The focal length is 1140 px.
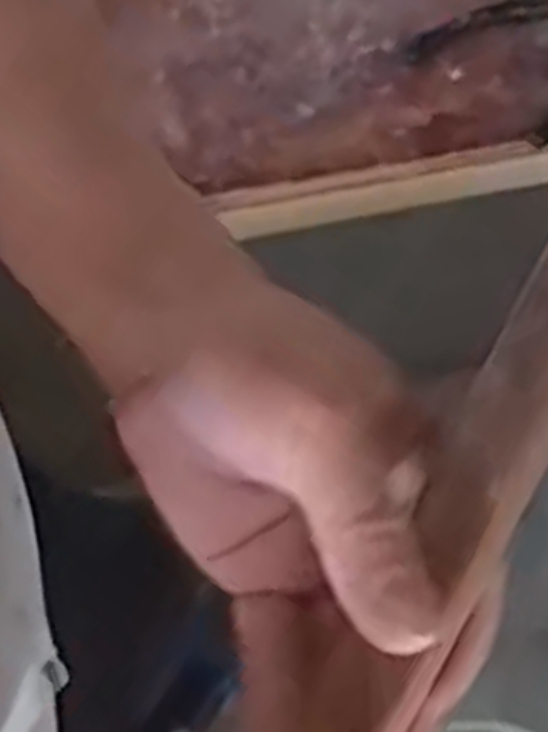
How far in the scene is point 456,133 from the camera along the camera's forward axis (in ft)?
2.308

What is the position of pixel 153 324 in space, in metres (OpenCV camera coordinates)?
(-0.035, -0.012, 0.333)

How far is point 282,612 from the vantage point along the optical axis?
33.4 cm

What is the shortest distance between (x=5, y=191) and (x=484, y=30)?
0.462 m

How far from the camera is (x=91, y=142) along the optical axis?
36.5cm

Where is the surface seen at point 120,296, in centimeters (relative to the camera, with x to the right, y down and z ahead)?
(-4.6, -2.1, 34.6)

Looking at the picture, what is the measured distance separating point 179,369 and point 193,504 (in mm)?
42

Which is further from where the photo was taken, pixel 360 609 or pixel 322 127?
pixel 322 127

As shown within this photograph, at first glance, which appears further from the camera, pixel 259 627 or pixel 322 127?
pixel 322 127

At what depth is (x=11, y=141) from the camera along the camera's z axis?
363mm

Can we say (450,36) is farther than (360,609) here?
Yes

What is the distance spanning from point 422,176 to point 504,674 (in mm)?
774

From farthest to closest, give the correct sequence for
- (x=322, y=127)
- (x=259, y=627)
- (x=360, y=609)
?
(x=322, y=127), (x=259, y=627), (x=360, y=609)

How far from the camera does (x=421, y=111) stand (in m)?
0.705

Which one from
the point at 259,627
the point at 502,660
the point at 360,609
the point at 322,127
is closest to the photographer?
the point at 360,609

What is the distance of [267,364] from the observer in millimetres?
304

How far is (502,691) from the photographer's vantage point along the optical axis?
1.283 m

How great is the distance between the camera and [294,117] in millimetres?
714

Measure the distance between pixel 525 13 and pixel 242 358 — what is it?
0.509 metres

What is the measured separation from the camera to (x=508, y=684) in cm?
128.9

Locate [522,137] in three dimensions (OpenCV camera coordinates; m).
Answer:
(0.152, -0.140, 0.689)

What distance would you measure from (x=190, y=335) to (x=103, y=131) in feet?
0.287

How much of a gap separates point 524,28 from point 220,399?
508 mm
